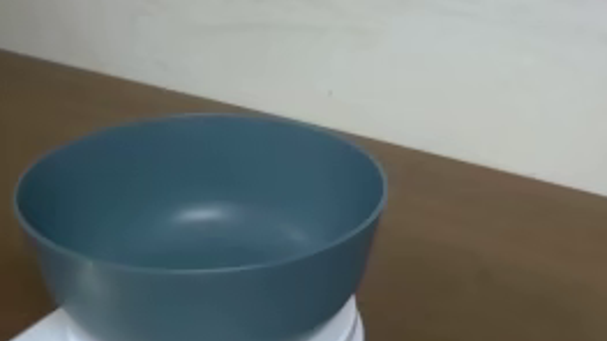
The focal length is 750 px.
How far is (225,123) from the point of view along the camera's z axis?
0.424 meters

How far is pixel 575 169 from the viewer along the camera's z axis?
0.607 meters

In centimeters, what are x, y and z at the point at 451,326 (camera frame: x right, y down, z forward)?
(8.6, 9.1, 42.6)

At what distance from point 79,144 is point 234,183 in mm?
86

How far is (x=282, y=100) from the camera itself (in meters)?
0.724

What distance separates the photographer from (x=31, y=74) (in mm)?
806

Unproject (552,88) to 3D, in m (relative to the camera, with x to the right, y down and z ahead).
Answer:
(0.199, -0.064, 0.595)

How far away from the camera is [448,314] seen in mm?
438

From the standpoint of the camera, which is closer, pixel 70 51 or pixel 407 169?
pixel 407 169

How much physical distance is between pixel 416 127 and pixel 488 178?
0.273 feet

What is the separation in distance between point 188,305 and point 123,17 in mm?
556

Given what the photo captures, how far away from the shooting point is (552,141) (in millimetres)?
610

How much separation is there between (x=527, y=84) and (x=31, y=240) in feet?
1.407

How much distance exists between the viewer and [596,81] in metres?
0.576

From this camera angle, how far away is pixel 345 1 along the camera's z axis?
0.658 m

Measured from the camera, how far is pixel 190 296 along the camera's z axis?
0.281 meters

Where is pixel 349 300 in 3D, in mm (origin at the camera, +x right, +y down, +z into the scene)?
(24, 65, 369)

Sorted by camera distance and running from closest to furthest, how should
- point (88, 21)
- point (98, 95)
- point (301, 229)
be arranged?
1. point (301, 229)
2. point (98, 95)
3. point (88, 21)

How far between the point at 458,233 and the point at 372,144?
6.61 inches

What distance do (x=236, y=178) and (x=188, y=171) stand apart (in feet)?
0.089

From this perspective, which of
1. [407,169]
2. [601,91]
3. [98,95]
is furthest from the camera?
[98,95]

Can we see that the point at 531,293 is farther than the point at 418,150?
No

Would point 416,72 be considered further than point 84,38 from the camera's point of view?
No
